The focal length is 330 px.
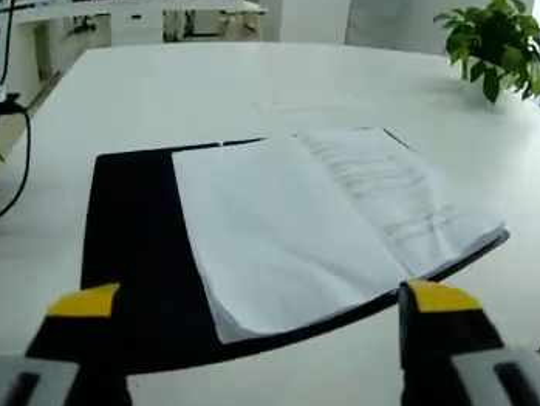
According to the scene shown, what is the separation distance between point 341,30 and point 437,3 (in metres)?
1.03

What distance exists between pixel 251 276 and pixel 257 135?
0.912 feet

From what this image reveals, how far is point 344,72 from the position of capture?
0.87 metres

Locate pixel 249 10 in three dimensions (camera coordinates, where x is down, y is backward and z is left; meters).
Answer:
(-1.503, -2.236, 0.157)

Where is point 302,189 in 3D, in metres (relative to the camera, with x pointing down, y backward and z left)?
(-0.016, -0.398, -0.040)

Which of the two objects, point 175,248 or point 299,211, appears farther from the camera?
point 299,211

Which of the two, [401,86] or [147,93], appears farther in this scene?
[401,86]

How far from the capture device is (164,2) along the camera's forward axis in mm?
2232

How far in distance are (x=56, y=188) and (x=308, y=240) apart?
31.6 centimetres

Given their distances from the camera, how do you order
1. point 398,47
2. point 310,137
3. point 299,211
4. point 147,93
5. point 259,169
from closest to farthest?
1. point 299,211
2. point 259,169
3. point 310,137
4. point 147,93
5. point 398,47

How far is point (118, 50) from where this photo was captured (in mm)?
895

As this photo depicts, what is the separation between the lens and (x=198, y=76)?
0.72 m

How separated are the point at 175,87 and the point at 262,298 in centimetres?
53.5

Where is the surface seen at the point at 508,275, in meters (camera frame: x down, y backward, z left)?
(0.101, -0.305, -0.279)

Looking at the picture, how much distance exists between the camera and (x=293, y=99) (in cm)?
64.8

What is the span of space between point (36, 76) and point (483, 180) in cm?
303.2

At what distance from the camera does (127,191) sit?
0.37 metres

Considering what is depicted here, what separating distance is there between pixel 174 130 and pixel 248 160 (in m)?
0.15

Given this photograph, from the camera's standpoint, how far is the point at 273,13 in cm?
266.8

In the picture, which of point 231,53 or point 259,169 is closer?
point 259,169

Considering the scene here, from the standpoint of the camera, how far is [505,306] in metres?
0.27

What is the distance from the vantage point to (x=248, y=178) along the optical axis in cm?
41.1

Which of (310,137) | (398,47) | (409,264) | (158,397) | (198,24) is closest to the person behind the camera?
(158,397)
